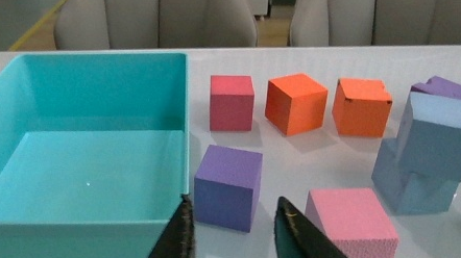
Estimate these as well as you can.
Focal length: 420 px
how far left-right is the carried blue block near [411, 192] relative to the hand
Measure in centimetres. -> right: 22.3
how far is the turquoise bin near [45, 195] off the gripper centerline, left or right, in centimetres? -> left: 16.8
Advance the TCP 55 centimetres along its approach direction: would it remain short of the carried blue block near [411, 192]? -> no
What's the range from the camera to the turquoise bin, in centimetres? -> 47.2
